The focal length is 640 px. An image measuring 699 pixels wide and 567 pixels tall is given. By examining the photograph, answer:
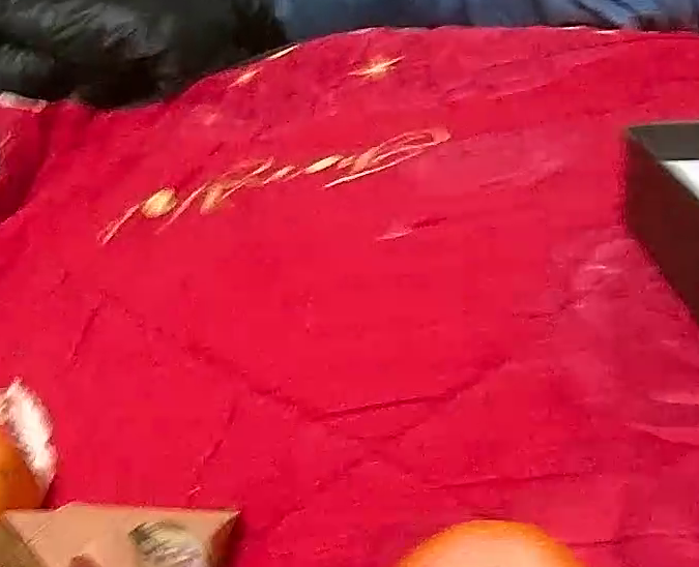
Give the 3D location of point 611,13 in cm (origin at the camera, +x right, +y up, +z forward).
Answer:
(21.2, 25.1, 49.5)

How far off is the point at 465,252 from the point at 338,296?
0.155 feet

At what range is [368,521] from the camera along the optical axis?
13.4cm

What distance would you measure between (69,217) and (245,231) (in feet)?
0.504

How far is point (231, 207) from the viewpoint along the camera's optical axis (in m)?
0.313

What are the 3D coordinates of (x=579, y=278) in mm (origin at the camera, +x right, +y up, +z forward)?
(74, 3, 199)

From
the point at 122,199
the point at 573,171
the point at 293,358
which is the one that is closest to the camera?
the point at 293,358

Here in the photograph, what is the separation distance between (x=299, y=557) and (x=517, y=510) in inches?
1.94

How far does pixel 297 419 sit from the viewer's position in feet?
0.556

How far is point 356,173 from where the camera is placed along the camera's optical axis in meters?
0.320

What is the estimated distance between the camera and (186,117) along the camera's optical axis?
494 mm

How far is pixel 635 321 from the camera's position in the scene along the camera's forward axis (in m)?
0.174

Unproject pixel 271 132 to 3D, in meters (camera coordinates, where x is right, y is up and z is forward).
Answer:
(-0.054, 0.103, 0.421)

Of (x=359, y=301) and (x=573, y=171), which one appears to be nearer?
(x=359, y=301)

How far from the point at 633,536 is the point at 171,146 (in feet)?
1.306

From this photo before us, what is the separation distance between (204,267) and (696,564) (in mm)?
213

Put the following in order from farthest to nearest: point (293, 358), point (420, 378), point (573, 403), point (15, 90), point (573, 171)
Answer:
point (15, 90) > point (573, 171) > point (293, 358) > point (420, 378) > point (573, 403)

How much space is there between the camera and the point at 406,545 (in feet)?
0.413

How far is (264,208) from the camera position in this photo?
30.2 cm

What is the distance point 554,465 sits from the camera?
0.446 feet

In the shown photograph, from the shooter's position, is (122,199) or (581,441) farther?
(122,199)

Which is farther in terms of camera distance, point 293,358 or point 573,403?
point 293,358

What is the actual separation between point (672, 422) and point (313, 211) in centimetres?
18.6
